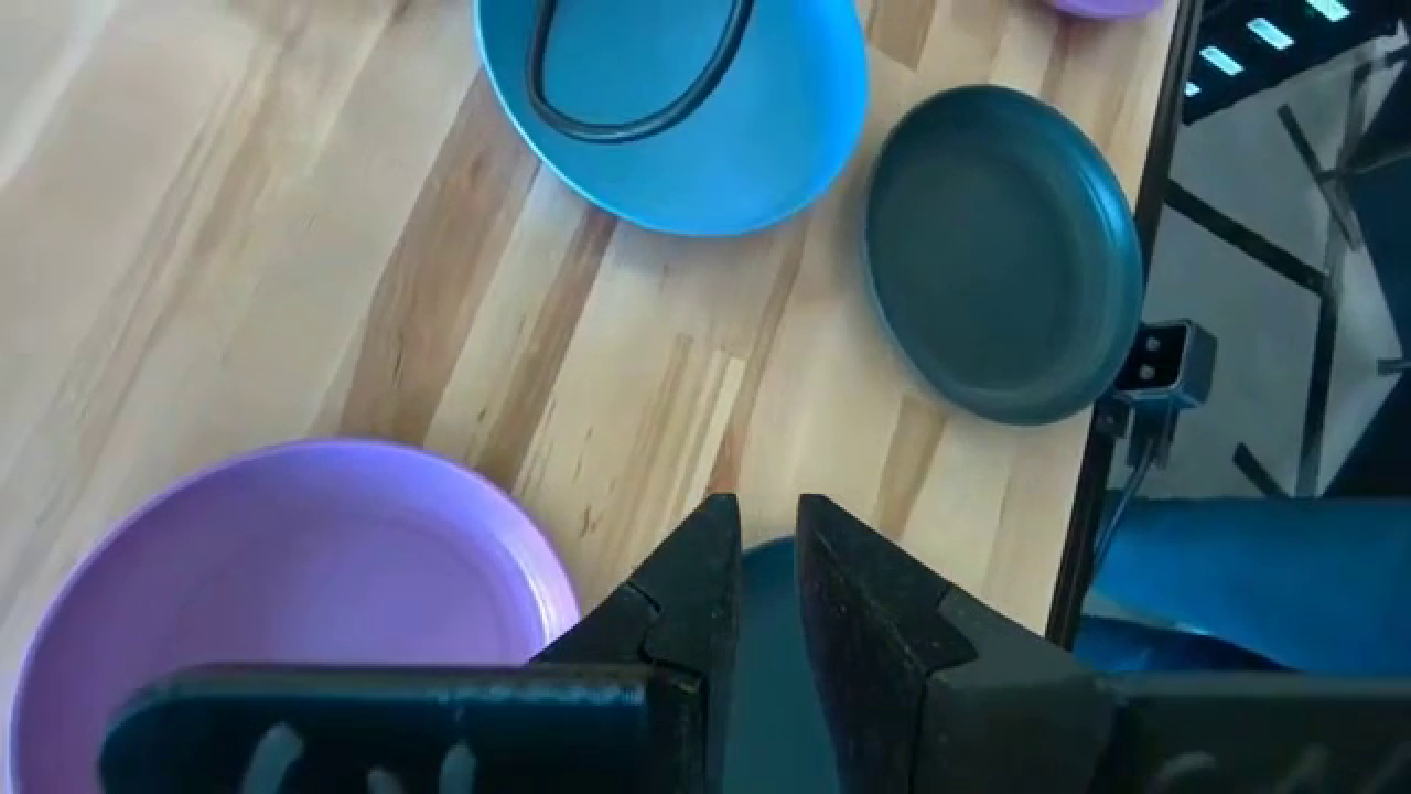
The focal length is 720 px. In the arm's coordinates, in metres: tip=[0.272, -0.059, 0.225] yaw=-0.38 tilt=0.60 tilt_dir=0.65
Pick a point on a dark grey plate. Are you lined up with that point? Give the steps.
Dark grey plate: pixel (1002, 232)
Spot straight below the gripper: (564, 520)
Error right in the image ≈ 0.257 m
Error up in the image ≈ 0.171 m
Image right, in the arm's axes = (cos(yaw), sin(yaw)) = (cos(-0.38), sin(-0.38)) = (0.929, -0.371)
Image up, in the arm's axes = (-sin(yaw), cos(yaw)) = (0.371, 0.929)
Move = error right · image right + error up · image up = 0.257 · (0.929, -0.371) + 0.171 · (0.371, 0.929) = (0.302, 0.064) m
Target = tip + move = (0.272, -0.059) + (0.302, 0.064) = (0.574, 0.005) m
Length of the move = √(0.302² + 0.064²) = 0.309 m
Lined up (within 0.02 m)? 0.309 ≥ 0.02, so no
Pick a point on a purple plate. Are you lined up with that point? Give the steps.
Purple plate: pixel (336, 552)
Spot straight below the gripper: (564, 520)
Error right in the image ≈ -0.095 m
Error up in the image ≈ -0.013 m
Image right, in the arm's axes = (cos(yaw), sin(yaw)) = (cos(-0.38), sin(-0.38)) = (0.929, -0.371)
Image up, in the arm's axes = (-sin(yaw), cos(yaw)) = (0.371, 0.929)
Move = error right · image right + error up · image up = -0.095 · (0.929, -0.371) + (-0.013) · (0.371, 0.929) = (-0.093, 0.023) m
Target = tip + move = (0.272, -0.059) + (-0.093, 0.023) = (0.179, -0.036) m
Length of the move = √((-0.093)² + 0.023²) = 0.096 m
Lined up (within 0.02 m)? 0.096 ≥ 0.02, so no
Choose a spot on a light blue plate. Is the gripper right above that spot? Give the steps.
Light blue plate: pixel (717, 177)
Spot straight below the gripper: (564, 520)
Error right in the image ≈ 0.073 m
Error up in the image ≈ 0.177 m
Image right, in the arm's axes = (cos(yaw), sin(yaw)) = (cos(-0.38), sin(-0.38)) = (0.929, -0.371)
Image up, in the arm's axes = (-sin(yaw), cos(yaw)) = (0.371, 0.929)
Move = error right · image right + error up · image up = 0.073 · (0.929, -0.371) + 0.177 · (0.371, 0.929) = (0.133, 0.137) m
Target = tip + move = (0.272, -0.059) + (0.133, 0.137) = (0.405, 0.078) m
Length of the move = √(0.133² + 0.137²) = 0.191 m
Lined up (within 0.02 m)? 0.191 ≥ 0.02, so no
